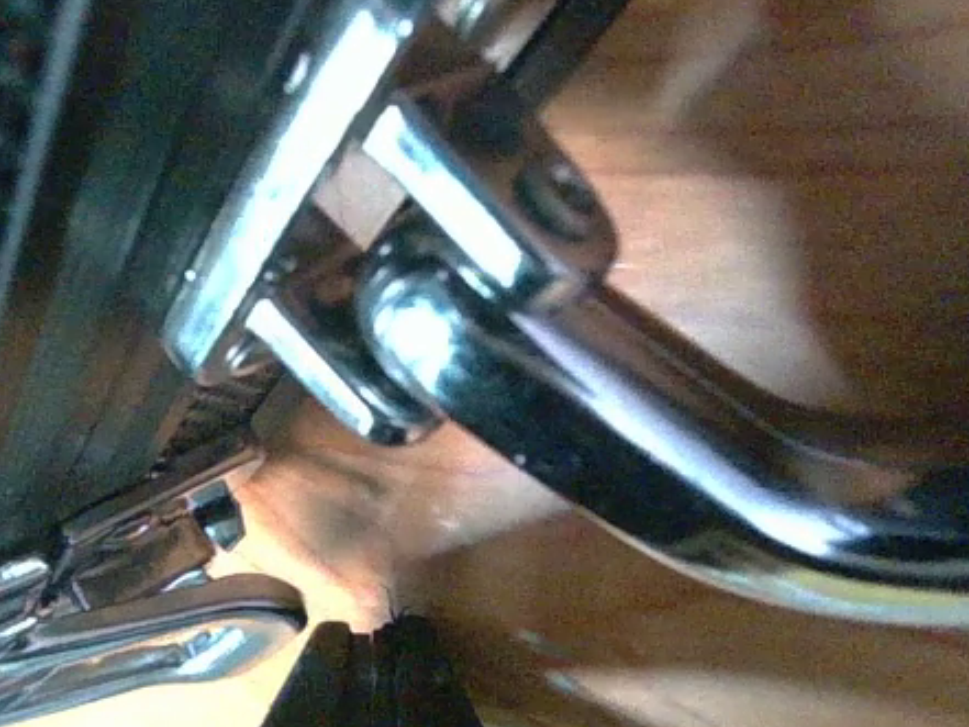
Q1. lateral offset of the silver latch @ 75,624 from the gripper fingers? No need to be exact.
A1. left 0.03 m

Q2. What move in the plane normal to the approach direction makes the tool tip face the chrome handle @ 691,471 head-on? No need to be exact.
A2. right 0.02 m, up 0.05 m

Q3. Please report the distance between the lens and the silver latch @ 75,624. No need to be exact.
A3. about 0.08 m

